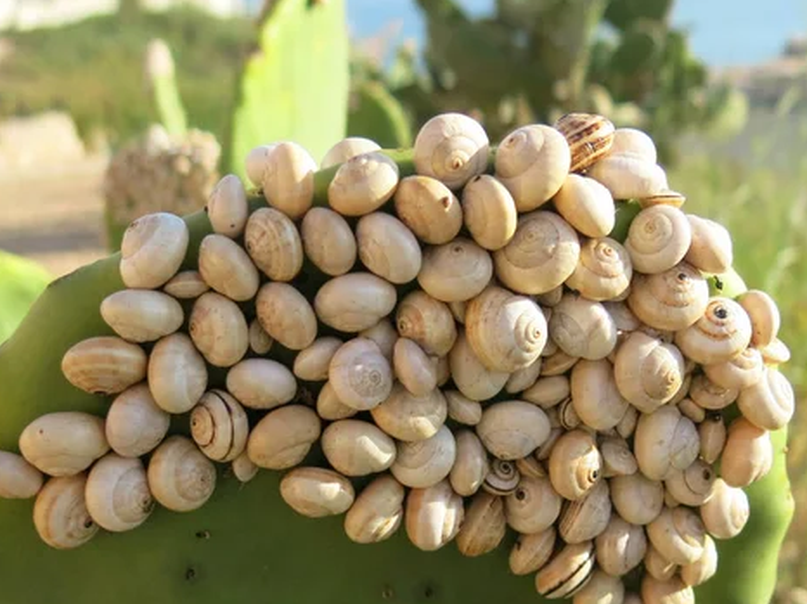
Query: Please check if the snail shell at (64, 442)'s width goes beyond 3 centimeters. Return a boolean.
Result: False
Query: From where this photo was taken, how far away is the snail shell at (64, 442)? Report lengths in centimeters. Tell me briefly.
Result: About 32.6 centimeters from the camera.
